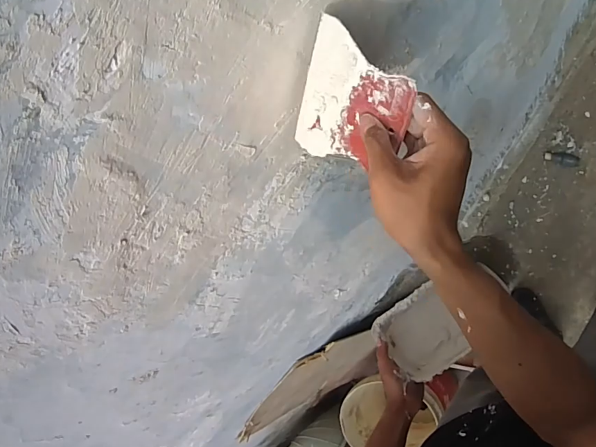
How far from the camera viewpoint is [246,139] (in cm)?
36.8

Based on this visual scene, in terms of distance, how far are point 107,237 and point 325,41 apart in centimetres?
23.6

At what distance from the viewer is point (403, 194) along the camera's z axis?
10.80 inches

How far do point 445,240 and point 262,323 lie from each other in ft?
1.44

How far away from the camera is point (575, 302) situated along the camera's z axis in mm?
1174

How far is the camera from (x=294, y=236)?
0.55m

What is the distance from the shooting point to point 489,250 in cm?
134.6

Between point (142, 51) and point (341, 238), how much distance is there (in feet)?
1.53

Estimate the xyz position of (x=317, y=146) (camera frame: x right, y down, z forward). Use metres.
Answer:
(0.017, -0.067, 0.369)

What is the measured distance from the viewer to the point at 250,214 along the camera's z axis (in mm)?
452

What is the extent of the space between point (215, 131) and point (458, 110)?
0.48 m

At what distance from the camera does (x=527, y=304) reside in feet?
3.99

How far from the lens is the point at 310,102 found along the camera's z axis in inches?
14.01

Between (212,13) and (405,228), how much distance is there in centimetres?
19.6

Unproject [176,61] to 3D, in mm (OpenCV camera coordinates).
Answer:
(-87, -105, 266)

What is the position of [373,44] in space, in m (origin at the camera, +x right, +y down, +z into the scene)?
(0.072, -0.180, 0.397)

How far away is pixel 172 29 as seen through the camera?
246 mm
